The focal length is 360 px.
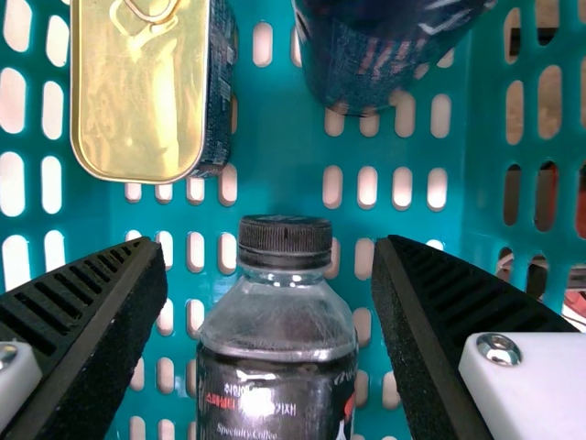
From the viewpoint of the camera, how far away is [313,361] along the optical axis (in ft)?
0.41

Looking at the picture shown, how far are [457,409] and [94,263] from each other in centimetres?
9.5

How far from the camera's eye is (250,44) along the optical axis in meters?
0.18

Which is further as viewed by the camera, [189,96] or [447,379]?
[189,96]

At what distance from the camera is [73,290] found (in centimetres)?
9.0

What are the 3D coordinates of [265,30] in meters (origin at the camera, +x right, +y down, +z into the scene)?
(-0.014, -0.095, 0.184)

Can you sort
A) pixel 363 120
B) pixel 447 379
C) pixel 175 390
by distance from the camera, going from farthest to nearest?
pixel 175 390
pixel 363 120
pixel 447 379

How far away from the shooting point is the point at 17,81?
19.7 cm

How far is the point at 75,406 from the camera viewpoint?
0.07 meters

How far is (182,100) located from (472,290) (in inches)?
4.74

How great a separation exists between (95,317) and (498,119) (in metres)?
0.17

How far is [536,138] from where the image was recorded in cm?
13.4

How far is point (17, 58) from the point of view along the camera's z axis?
146mm

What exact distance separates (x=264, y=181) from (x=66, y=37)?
0.12m

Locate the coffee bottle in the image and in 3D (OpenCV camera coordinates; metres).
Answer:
[276,316], at (-0.006, 0.038, 0.132)

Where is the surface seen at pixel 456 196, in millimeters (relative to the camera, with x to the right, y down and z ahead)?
(84, -9, 183)

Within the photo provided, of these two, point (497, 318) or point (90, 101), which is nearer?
point (497, 318)

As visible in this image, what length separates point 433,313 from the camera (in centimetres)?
8.3
